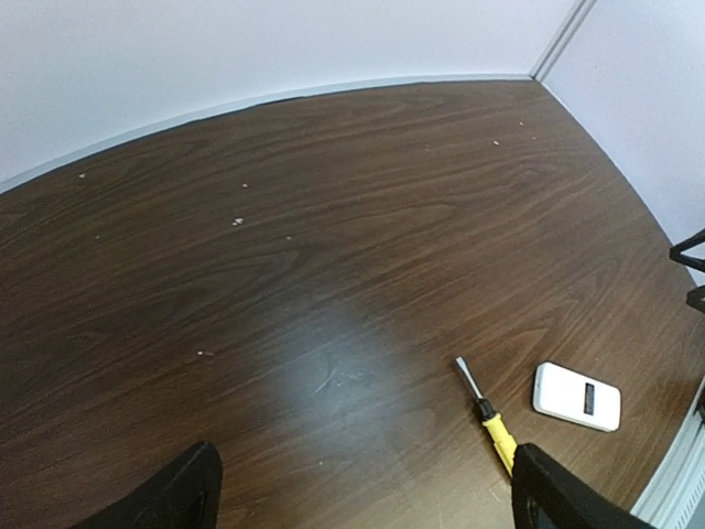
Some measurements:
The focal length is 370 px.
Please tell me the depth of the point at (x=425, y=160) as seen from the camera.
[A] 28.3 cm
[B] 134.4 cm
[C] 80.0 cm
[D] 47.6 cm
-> D
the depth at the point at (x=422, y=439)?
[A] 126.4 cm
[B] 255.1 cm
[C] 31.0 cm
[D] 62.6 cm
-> C
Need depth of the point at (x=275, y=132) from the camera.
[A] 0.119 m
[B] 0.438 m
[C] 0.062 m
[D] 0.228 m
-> B
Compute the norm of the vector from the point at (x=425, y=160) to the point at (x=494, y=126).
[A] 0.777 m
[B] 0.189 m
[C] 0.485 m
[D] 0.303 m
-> B
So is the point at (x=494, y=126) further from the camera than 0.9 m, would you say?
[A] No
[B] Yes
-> A
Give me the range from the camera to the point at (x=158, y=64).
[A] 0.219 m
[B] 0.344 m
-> B
